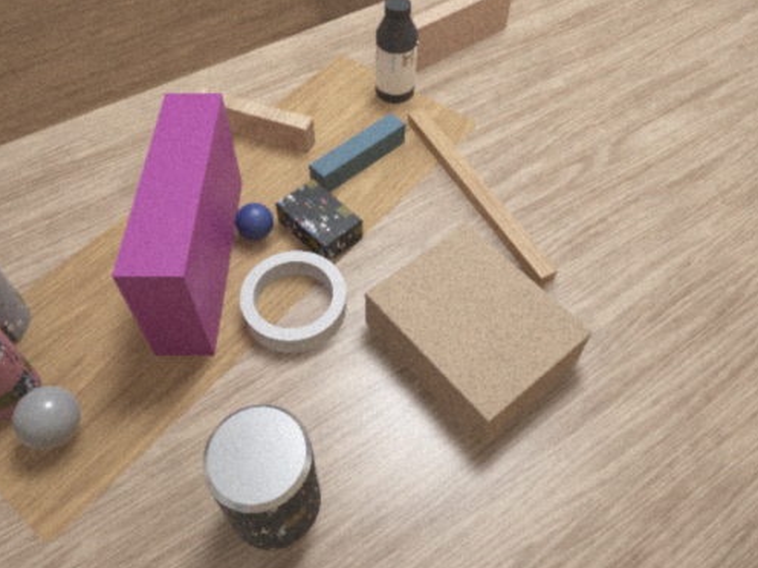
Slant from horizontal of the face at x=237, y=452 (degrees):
0
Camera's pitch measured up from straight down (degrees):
34
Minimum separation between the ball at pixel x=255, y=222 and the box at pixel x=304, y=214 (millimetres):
7
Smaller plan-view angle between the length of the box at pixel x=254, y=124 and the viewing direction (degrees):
70
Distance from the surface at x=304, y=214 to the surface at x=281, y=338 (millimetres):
140
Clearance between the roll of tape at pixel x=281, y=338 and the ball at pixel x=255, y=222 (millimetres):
33
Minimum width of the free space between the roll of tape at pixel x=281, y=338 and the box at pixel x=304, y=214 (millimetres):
7
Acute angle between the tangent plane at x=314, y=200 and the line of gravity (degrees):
90
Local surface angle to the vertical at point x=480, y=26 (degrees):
0
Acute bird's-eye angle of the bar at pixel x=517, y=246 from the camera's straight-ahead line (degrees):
28
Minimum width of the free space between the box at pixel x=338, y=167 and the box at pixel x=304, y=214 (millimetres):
9
